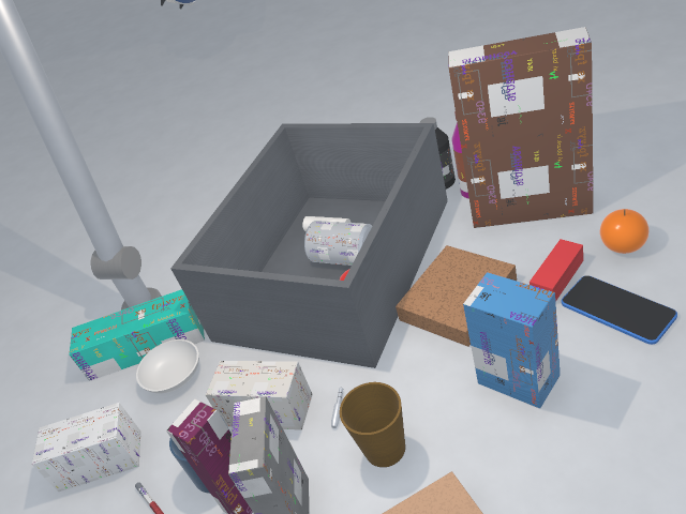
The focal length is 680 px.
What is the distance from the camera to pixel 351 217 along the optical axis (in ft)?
4.275

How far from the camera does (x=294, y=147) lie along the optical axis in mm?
1308

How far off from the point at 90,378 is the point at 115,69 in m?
1.373

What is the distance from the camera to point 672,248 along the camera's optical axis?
1050 millimetres

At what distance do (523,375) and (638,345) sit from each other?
18.8cm

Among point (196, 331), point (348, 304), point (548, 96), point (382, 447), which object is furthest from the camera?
point (196, 331)

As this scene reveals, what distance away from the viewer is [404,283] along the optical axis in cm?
110.1

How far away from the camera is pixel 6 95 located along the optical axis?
226.6 centimetres

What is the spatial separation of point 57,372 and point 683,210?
108.4 cm

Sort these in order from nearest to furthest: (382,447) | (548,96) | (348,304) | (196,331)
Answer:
(382,447)
(348,304)
(548,96)
(196,331)

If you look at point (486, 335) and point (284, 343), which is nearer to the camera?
point (486, 335)

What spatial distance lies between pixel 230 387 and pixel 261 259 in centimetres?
33.9

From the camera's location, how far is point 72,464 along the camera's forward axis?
3.142 feet

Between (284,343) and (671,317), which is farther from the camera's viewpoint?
(284,343)

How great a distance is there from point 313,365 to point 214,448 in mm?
280

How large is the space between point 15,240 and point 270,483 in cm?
108.8

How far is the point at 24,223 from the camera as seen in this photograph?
1602 mm

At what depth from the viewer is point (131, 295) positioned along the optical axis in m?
1.181

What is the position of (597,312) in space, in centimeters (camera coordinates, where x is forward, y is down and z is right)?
(98.4, 7.9, 36.6)

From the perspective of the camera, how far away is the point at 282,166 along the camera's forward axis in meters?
1.285

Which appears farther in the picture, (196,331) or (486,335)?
(196,331)

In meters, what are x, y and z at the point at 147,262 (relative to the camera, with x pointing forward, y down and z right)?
(1.362, 0.012, -0.389)

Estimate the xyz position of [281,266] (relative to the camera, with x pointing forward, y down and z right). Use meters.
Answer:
(1.246, 0.017, -0.112)
